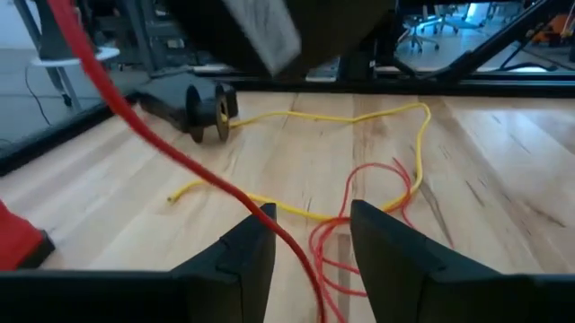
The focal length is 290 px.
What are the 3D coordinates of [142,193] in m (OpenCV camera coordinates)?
(-0.137, 0.027, 0.269)

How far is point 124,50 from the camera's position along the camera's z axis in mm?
2899

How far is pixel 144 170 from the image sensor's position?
0.30m

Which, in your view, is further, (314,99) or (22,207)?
(314,99)

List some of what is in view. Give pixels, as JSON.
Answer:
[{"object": "yellow cord", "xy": [360, 117]}]

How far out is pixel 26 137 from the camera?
339 mm

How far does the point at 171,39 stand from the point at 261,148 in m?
2.23

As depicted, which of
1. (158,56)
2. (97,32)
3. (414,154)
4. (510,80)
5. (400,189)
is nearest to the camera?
(400,189)

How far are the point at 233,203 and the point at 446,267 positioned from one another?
20.8 centimetres

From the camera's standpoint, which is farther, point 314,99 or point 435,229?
point 314,99

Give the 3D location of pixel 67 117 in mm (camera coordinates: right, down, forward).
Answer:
(-300, -64, 389)

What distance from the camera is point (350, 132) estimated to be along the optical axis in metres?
0.35

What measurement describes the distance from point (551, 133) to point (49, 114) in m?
3.22

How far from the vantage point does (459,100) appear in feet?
1.40

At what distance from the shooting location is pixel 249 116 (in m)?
0.42

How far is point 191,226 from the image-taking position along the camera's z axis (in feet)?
0.75

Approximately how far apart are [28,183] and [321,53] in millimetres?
354

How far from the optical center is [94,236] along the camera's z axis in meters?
0.22
